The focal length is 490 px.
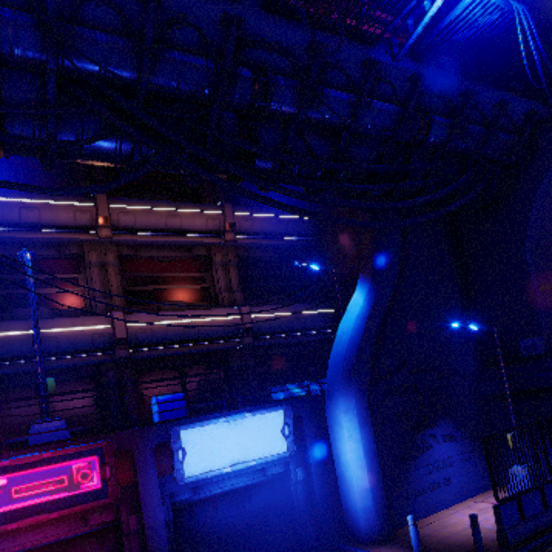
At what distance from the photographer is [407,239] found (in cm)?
1804

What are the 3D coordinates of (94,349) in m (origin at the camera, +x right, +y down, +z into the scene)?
(-6.48, 2.82, 19.21)

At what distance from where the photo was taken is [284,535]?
15.2m

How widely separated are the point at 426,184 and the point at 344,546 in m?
11.2

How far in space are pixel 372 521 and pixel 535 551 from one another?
4.75 m

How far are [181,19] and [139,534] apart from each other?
40.1 ft

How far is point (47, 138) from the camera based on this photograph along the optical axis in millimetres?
10752

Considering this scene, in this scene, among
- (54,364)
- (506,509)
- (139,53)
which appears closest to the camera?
(139,53)

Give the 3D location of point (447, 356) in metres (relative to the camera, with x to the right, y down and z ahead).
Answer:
(6.38, 3.00, 17.29)

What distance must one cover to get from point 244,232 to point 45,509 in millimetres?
14210

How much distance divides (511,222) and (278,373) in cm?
1218

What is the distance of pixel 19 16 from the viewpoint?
31.8ft

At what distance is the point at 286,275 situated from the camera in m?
24.9

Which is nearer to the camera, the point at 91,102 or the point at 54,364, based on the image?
the point at 91,102

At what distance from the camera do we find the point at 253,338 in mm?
21780

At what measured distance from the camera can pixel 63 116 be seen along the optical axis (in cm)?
1068

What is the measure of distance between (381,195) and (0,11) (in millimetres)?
9808

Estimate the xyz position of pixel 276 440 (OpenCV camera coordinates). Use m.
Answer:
(0.06, 5.15, 15.03)

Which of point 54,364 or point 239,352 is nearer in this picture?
point 54,364

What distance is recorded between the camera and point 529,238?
53.8 ft

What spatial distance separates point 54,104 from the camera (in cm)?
1037

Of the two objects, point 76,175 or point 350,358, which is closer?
point 350,358

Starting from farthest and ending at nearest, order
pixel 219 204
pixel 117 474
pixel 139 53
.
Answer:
pixel 219 204, pixel 117 474, pixel 139 53
